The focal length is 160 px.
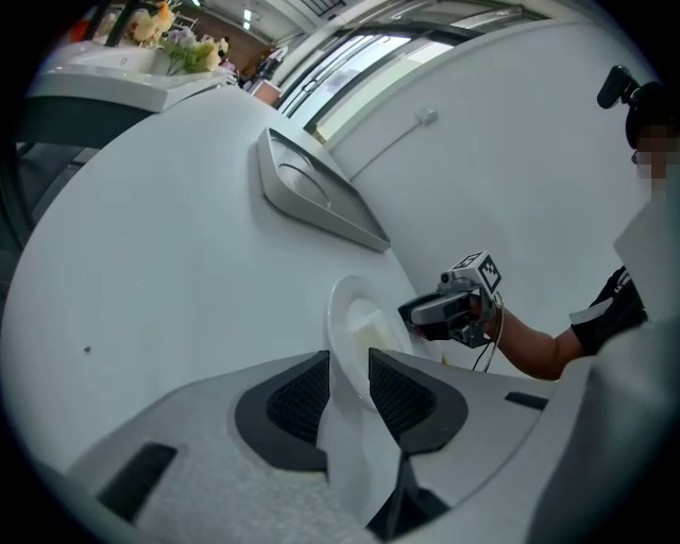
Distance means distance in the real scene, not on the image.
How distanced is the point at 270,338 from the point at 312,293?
0.195 ft

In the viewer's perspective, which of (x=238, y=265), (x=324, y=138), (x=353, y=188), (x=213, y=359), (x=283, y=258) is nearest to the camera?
(x=213, y=359)

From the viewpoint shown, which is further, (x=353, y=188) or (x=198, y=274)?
(x=353, y=188)

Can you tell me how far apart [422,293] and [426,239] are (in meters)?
0.213

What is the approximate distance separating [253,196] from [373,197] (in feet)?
2.174

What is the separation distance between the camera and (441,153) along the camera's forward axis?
0.532m

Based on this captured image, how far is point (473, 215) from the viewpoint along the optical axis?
0.483m

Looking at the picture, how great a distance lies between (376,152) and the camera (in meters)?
0.693

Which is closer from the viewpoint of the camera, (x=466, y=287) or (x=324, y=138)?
(x=466, y=287)

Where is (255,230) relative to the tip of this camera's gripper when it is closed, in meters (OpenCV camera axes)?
(-0.086, -0.090, 0.020)

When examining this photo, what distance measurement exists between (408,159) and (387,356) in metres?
0.806

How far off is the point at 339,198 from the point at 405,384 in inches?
13.02

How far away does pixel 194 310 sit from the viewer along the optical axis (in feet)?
0.222

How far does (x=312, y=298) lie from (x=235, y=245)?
79mm

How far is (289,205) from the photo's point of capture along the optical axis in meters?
0.163

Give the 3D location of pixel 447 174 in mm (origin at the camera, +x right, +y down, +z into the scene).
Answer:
(422, -390, 527)

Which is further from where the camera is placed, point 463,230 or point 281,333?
point 463,230

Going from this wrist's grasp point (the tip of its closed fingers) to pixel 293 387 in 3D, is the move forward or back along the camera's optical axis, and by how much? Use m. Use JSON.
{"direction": "back", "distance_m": 0.045}

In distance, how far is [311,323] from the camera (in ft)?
0.425

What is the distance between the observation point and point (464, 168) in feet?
1.596

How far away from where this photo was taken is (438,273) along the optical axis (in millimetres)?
556

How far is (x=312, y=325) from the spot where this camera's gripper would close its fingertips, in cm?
3.9

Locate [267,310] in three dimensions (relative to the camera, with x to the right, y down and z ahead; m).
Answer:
(-0.053, 0.028, 0.105)

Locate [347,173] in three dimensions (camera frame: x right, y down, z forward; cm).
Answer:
(2.4, -52.1, 78.3)

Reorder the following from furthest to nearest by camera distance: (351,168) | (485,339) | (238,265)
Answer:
(351,168) → (485,339) → (238,265)

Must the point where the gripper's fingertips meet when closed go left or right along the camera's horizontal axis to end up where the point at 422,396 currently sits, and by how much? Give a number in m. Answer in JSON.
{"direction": "right", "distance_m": 0.025}

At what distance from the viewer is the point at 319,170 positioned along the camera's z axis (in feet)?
1.070
